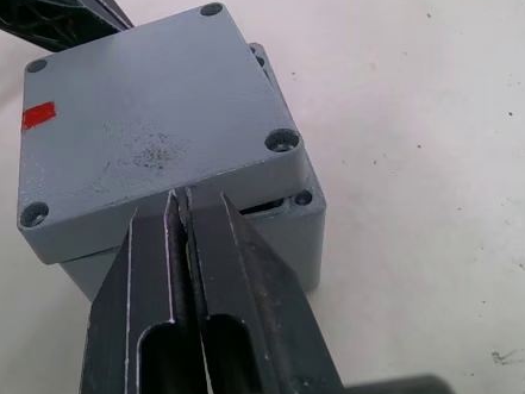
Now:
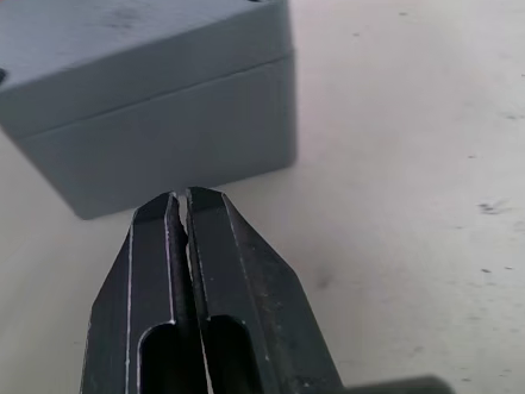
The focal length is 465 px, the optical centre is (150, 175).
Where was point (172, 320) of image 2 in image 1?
on the gripper
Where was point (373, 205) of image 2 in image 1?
hidden
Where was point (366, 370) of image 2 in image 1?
out of view
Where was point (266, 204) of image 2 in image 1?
hidden
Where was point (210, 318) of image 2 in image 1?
on the gripper
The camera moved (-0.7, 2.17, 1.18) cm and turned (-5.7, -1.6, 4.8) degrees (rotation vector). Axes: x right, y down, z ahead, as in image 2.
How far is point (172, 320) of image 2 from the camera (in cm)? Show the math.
Match in image 1: it moves with the camera, so can't triangulate
Depth ≈ 6.3 cm
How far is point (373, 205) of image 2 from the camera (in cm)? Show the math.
Match in image 1: hidden, so can't triangulate
Depth ≈ 11.6 cm
